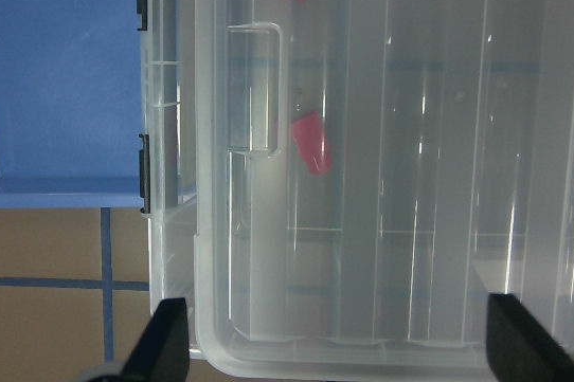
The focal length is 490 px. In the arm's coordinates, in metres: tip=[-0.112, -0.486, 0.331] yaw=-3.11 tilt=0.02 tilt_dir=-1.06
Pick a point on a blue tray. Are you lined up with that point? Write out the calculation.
Blue tray: pixel (47, 43)
Spot straight below the gripper: (313, 155)
Offset right in the image: about -0.256 m
Offset up in the image: about 0.114 m
Image right, in the arm's axes = (cos(yaw), sin(yaw)) = (cos(-3.11), sin(-3.11)) = (-1.000, -0.032)
Image up, in the arm's axes = (-sin(yaw), cos(yaw)) = (0.032, -1.000)
Move = offset right * image right + offset up * image up = -0.256 * (-1.000, -0.032) + 0.114 * (0.032, -1.000) = (0.260, -0.106) m
New position = tip + move = (-0.112, -0.486) + (0.260, -0.106) = (0.148, -0.592) m
Distance to move = sqrt(0.260^2 + (-0.106)^2) = 0.281 m
Lined up (within 0.02 m)? 0.281 >= 0.02, so no
